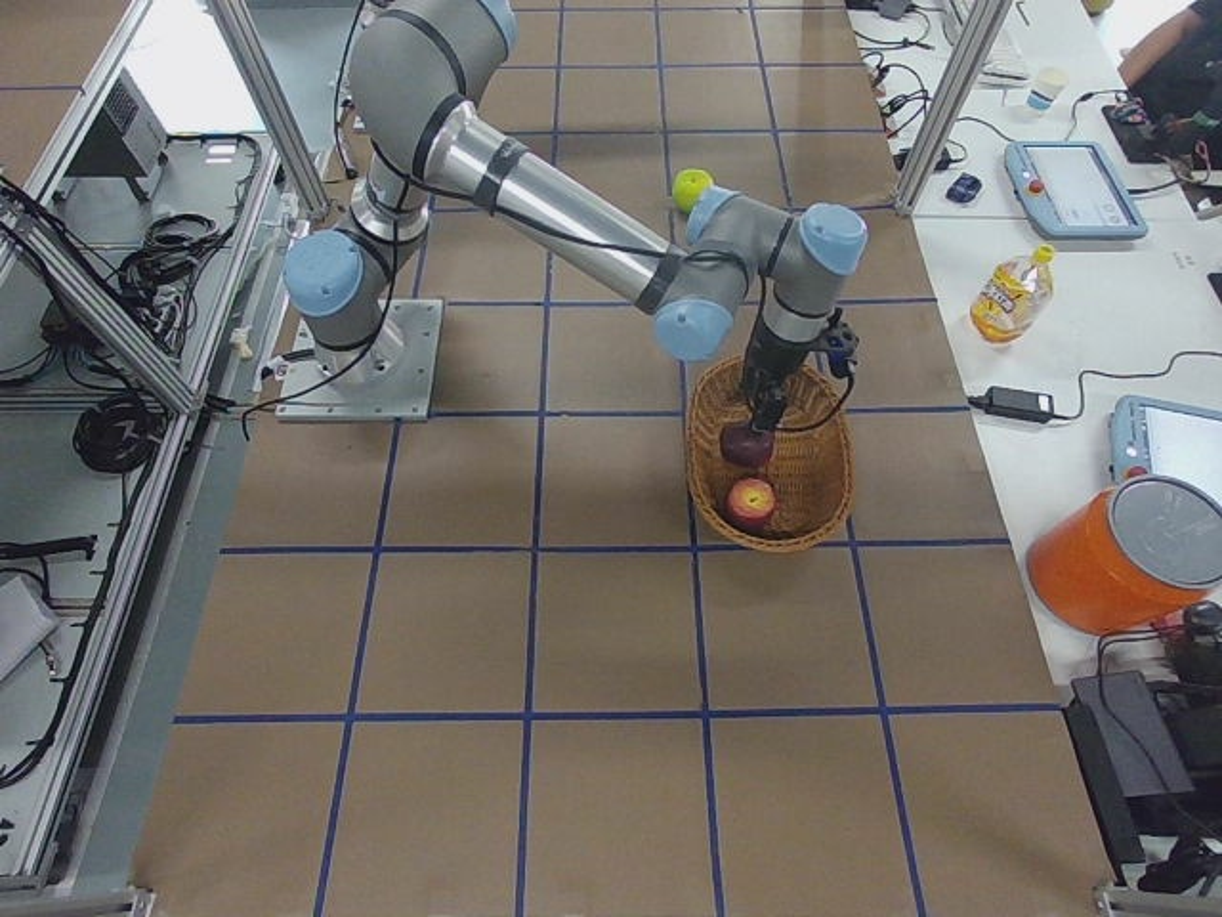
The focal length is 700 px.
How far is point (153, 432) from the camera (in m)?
1.891
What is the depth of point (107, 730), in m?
1.697
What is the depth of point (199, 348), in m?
2.069
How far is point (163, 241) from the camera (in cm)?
227.6
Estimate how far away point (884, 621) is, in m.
1.001
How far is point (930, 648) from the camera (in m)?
0.981
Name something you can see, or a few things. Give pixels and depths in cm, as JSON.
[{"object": "white paper cup", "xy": [1051, 83], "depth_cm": 163.8}, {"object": "aluminium frame post", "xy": [963, 85], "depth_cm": 117.2}, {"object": "black cable bundle", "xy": [121, 432], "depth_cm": 198.5}, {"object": "dark blue pouch", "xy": [967, 188], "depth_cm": 151.9}, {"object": "black power adapter", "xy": [1024, 405], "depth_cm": 126.0}, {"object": "orange bucket with lid", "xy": [1135, 556], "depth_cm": 91.7}]
